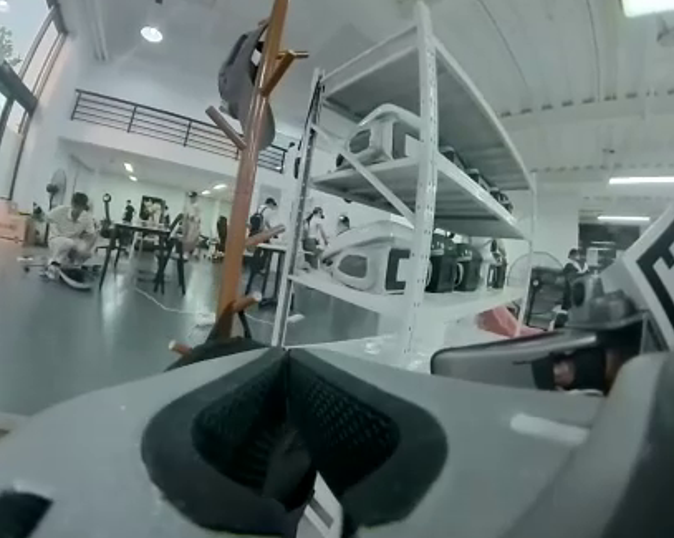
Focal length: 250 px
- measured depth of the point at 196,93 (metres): 4.60
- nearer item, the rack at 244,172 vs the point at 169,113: rack at 244,172
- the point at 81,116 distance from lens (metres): 3.04
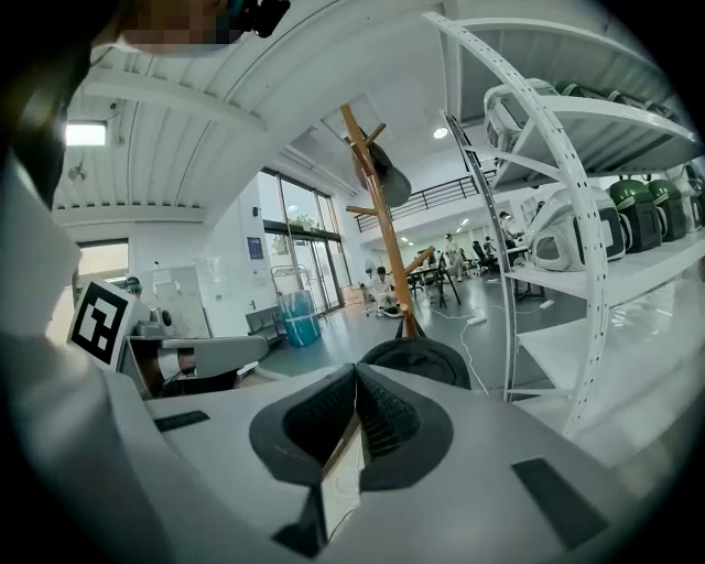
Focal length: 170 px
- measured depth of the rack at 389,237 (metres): 0.40
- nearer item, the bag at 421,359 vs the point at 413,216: bag at 421,359
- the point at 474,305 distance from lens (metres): 2.29
